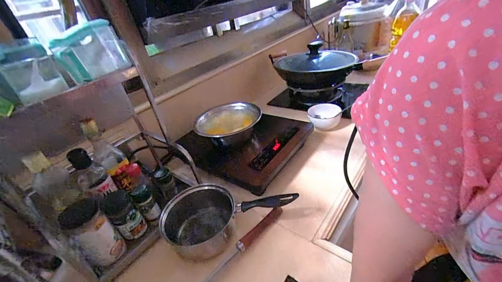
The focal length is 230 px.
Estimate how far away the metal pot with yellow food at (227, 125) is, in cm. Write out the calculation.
Edge pixels: (194, 131), (262, 112)
Physical size ≈ 22.5 cm
Size in the image = √((262 - 194)² + (131 - 112)²) = 71 px
Depth = focal length · physical size / size in the image = 230 · 22.5 / 71 = 72.9 cm
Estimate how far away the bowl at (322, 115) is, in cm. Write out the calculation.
Edge pixels: (307, 114), (341, 114)
Physical size ≈ 12.5 cm
Size in the image = 341 - 307 = 34 px
Depth = focal length · physical size / size in the image = 230 · 12.5 / 34 = 84.6 cm
